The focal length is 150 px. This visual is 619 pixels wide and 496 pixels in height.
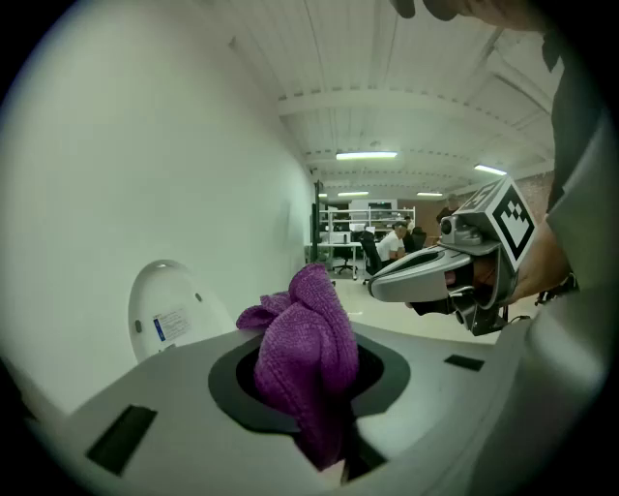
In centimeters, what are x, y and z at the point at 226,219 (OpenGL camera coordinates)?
(-56.9, 18.9, -91.5)

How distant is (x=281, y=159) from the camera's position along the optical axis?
6.195 feet

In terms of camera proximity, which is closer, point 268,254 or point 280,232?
point 268,254

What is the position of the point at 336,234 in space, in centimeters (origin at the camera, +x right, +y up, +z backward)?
(57.6, 26.5, -316.3)

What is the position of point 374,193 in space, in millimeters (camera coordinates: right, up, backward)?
(2256, 1869, -4666)

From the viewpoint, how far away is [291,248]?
2.310m

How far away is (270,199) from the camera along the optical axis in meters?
1.585

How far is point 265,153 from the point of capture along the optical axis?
1420mm

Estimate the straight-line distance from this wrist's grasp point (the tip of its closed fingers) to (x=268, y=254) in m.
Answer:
1.504

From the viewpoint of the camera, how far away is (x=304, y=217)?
10.314 ft

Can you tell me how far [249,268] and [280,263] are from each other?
0.673 m

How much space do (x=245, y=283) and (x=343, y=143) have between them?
10.867 feet

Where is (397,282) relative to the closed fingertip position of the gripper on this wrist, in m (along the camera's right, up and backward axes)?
(0.079, 0.018, -0.020)

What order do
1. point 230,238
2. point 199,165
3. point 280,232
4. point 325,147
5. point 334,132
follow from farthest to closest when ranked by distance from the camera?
1. point 325,147
2. point 334,132
3. point 280,232
4. point 230,238
5. point 199,165

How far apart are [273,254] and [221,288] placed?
839 mm

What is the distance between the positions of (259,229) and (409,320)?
2040 mm

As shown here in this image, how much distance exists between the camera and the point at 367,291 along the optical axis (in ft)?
7.965

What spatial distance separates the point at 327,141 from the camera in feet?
8.900

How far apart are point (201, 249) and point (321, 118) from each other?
268.1 centimetres

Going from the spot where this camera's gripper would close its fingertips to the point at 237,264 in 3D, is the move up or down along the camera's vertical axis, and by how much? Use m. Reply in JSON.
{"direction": "down", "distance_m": 0.083}

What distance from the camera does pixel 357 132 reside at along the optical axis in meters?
2.348

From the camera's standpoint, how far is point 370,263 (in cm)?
239.1

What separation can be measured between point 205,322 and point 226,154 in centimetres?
105.5

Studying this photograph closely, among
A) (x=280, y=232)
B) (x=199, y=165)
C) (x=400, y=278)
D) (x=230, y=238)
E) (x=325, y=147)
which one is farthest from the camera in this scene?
(x=325, y=147)

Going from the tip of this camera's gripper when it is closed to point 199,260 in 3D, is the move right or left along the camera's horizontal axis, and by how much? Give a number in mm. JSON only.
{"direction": "left", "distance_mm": 614}

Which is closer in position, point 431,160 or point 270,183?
point 270,183

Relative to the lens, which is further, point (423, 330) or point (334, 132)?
point (334, 132)
